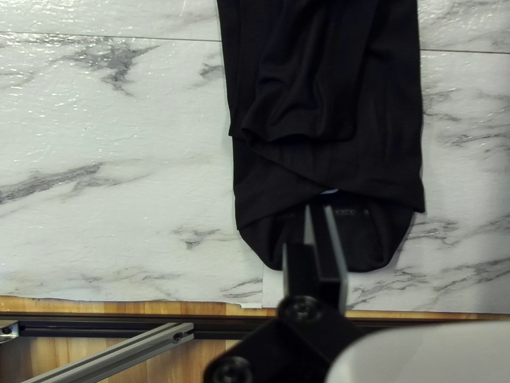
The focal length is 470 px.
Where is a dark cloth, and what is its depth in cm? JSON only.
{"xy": [318, 25], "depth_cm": 41.4}
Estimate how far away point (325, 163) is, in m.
0.448
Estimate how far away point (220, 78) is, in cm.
46.1
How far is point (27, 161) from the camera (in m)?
0.477
